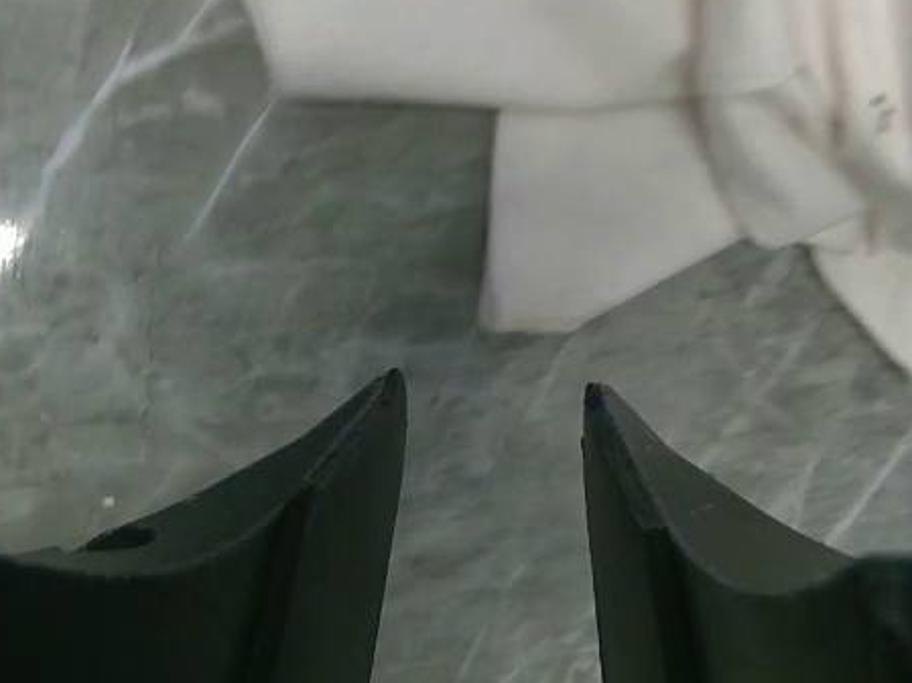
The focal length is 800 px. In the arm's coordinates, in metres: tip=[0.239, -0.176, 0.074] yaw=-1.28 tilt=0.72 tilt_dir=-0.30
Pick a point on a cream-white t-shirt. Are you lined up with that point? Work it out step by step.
Cream-white t-shirt: pixel (691, 15)
Going straight down, the gripper lands at: (394, 304)
Gap right in the image ~ 0.073 m
Gap up in the image ~ 0.072 m
Image right, in the arm's axes = (cos(yaw), sin(yaw)) = (cos(-1.28), sin(-1.28)) = (0.287, -0.958)
Image up, in the arm's axes = (-sin(yaw), cos(yaw)) = (0.958, 0.287)
Move = gap right * image right + gap up * image up = 0.073 * (0.287, -0.958) + 0.072 * (0.958, 0.287) = (0.090, -0.049) m
Target = tip + move = (0.239, -0.176) + (0.090, -0.049) = (0.329, -0.225) m
Distance to move = sqrt(0.090**2 + (-0.049)**2) = 0.102 m
Lined up (within 0.02 m)? 0.102 >= 0.02, so no
